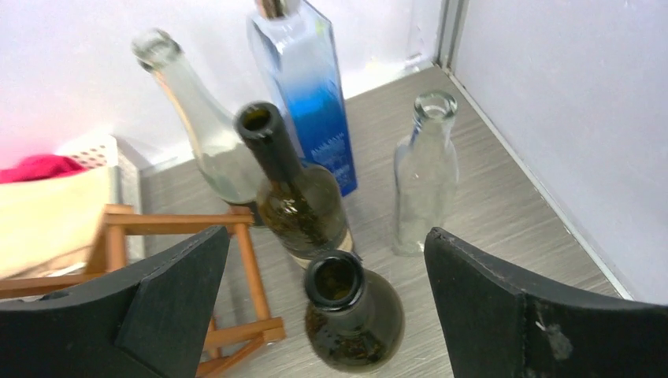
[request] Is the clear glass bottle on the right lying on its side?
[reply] No, it is upright.
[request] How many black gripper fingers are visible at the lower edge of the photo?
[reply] There are two black gripper fingers visible.
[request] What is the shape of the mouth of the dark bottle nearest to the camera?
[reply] Round
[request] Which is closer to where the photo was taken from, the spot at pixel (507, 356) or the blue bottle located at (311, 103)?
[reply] spot at pixel (507, 356)
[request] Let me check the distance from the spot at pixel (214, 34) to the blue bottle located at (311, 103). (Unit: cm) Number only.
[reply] 24.1
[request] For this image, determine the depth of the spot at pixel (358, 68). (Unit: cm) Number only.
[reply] 59.3
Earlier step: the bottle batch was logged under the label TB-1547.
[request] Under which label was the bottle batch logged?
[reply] TB-1547
